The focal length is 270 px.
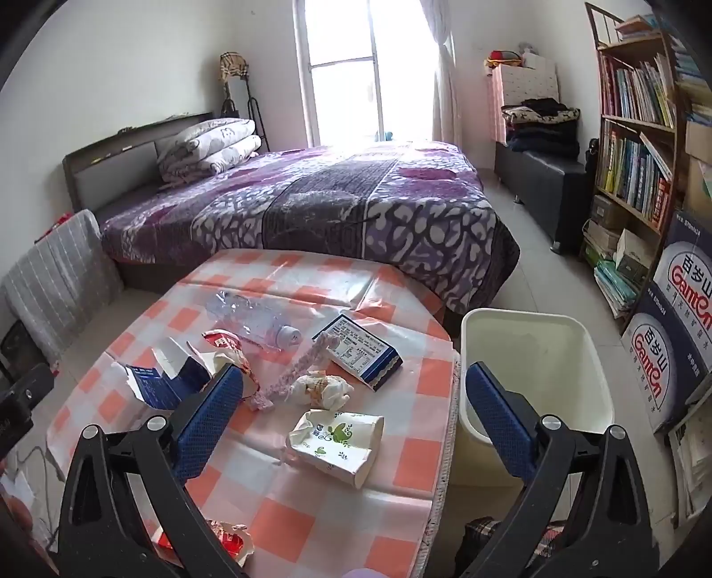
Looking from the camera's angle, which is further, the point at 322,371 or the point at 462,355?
the point at 462,355

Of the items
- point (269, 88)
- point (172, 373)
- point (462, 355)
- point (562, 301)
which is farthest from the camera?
point (269, 88)

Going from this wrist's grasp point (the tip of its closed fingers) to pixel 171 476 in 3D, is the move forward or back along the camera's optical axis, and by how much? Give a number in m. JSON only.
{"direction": "back", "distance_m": 0.085}

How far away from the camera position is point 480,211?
515 mm

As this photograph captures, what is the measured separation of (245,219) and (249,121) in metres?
1.637

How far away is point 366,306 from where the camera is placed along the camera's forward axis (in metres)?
0.425

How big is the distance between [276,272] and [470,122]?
227.6 centimetres

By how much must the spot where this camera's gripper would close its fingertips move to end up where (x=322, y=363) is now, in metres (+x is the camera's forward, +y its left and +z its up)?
(0.185, 0.041, -0.049)

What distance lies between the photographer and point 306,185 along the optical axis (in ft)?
2.376

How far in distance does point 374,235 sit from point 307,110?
7.932 feet

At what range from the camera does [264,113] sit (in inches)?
90.23

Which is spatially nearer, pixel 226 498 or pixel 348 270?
pixel 226 498

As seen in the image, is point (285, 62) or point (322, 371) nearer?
point (322, 371)

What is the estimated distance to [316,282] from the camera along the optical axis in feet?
1.580

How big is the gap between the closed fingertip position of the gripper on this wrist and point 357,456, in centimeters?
13.2

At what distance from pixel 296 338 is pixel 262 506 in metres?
0.212

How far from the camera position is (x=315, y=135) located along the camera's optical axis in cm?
241.3

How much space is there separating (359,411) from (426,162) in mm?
927

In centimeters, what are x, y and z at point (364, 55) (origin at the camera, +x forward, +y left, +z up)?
(183.2, -7.5, 216.7)

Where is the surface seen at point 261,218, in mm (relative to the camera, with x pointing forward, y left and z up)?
(637, 235, 180)

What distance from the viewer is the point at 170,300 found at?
489mm

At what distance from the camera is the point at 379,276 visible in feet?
1.650

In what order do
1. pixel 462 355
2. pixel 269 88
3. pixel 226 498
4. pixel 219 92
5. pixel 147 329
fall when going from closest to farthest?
1. pixel 226 498
2. pixel 462 355
3. pixel 147 329
4. pixel 219 92
5. pixel 269 88

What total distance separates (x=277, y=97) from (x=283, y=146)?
543mm

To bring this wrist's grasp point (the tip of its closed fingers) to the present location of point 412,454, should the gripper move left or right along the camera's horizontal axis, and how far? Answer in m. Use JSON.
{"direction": "right", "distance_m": 0.055}

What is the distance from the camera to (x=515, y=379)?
439 mm

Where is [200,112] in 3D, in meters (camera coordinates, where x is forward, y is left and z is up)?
(1.769, 1.388, 1.588)
